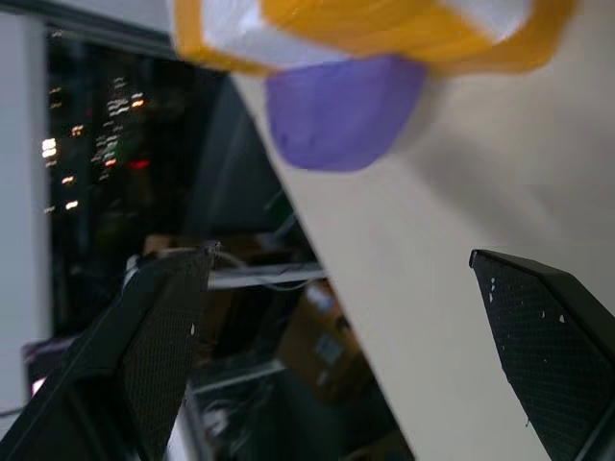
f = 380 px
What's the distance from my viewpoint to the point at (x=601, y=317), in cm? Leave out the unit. 6.6
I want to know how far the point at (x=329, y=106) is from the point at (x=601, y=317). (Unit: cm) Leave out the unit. 13.8
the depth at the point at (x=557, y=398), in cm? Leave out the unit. 6.9
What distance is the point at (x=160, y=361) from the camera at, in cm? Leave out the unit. 6.9
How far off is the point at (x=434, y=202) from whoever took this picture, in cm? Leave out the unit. 19.4
